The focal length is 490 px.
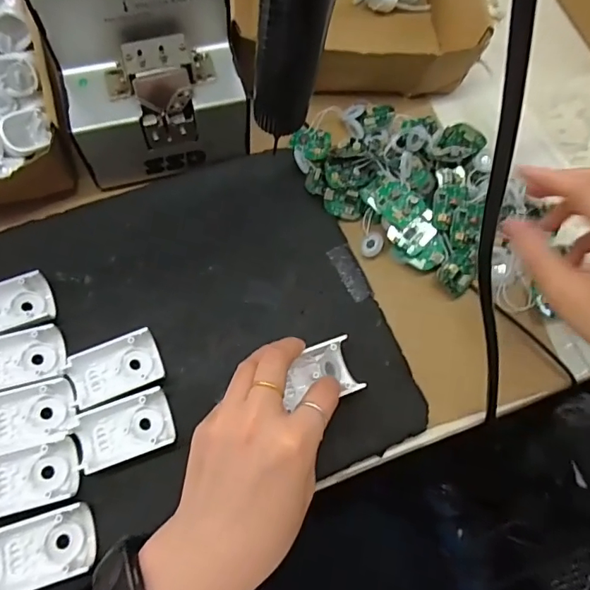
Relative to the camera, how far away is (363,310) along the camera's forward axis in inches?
14.25

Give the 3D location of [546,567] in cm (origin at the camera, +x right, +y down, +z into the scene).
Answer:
(26.7, 28.8, 56.8)

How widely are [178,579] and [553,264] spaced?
10.38 inches

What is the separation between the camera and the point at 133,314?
1.109 feet

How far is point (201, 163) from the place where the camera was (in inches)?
15.06

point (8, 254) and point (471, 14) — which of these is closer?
point (8, 254)

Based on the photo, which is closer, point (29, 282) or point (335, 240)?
point (29, 282)

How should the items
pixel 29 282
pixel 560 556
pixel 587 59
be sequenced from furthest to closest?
pixel 560 556, pixel 587 59, pixel 29 282

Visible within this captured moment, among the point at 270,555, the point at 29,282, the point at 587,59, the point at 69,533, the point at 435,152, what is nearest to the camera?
the point at 270,555

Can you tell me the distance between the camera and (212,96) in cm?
33.7

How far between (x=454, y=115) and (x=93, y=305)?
0.35 metres

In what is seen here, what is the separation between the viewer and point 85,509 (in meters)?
0.30

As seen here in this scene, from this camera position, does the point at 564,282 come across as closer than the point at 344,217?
Yes

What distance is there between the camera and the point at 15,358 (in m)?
0.32

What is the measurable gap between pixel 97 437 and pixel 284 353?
0.440 ft

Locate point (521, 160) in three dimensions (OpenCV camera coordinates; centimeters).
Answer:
(20.0, -12.0, 43.4)

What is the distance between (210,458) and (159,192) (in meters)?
0.21

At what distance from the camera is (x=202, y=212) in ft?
1.24

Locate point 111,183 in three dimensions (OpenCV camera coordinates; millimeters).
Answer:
(-152, -92, 389)

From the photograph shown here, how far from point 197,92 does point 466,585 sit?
648mm

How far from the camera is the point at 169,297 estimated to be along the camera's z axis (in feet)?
1.14

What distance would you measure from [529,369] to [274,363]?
21.2cm

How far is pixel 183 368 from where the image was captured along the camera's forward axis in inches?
13.20
